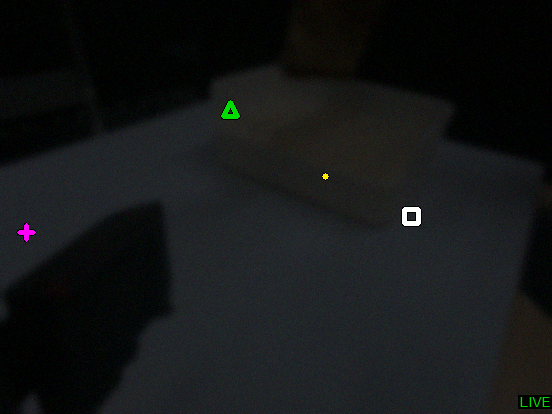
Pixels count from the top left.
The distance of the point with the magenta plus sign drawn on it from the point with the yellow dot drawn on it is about 260 mm.
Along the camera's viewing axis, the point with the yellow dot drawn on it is 342 mm out.
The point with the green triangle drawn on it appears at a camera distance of 433 mm.
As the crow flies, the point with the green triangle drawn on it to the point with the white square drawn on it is 233 mm.
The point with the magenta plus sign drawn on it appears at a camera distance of 335 mm.
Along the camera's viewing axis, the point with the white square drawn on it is 364 mm out.
